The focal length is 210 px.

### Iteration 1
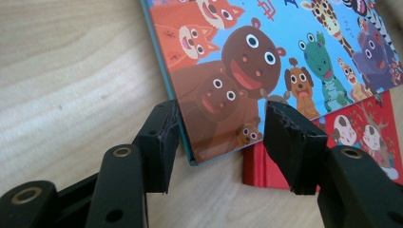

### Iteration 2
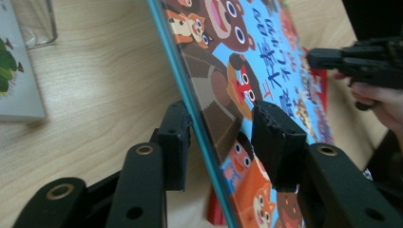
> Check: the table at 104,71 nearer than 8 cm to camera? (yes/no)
no
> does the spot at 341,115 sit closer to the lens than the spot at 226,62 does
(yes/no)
no
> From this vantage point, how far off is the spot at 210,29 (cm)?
13.9 cm
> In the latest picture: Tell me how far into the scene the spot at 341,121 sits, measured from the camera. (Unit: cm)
34.3 cm
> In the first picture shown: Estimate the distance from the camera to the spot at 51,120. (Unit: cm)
9.4 cm
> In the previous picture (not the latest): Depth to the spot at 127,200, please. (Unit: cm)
4.9 cm
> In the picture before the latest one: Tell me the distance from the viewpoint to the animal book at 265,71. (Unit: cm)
12.8 cm
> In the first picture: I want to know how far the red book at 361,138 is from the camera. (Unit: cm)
17.4 cm
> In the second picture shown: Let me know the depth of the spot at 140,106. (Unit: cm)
18.2 cm
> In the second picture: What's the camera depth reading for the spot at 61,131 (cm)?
15.1 cm
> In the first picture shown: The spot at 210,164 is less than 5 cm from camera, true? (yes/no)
no
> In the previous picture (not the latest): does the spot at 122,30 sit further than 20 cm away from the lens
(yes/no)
no
